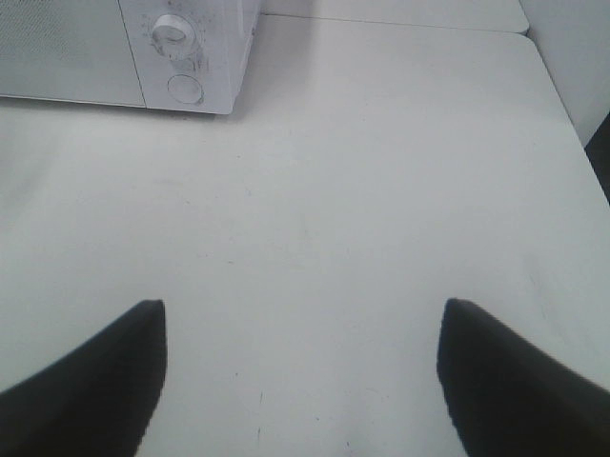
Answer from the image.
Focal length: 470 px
Query: Report fingertip-to-round button seen at column 185, row 89 range. Answer in centimeters.
Result: Around 42.3 cm
